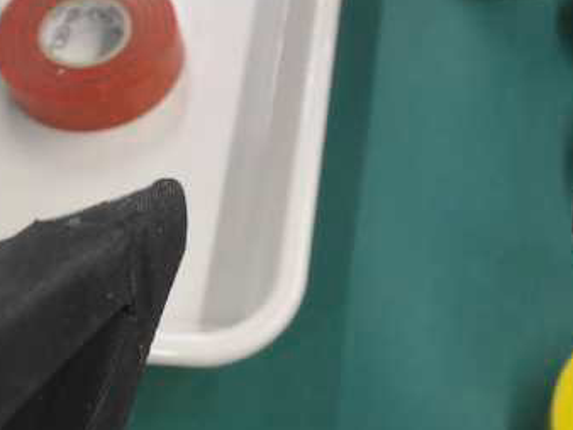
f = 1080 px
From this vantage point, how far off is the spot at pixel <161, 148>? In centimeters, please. 43.8 centimeters.
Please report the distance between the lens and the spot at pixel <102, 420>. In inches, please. 5.4 inches.
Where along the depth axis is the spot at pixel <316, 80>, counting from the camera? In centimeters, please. 39.6 centimeters.
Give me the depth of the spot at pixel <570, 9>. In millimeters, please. 457 millimeters.
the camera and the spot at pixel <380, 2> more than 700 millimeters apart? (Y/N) N.
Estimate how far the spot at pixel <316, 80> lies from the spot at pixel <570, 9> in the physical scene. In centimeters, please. 13.3 centimeters.
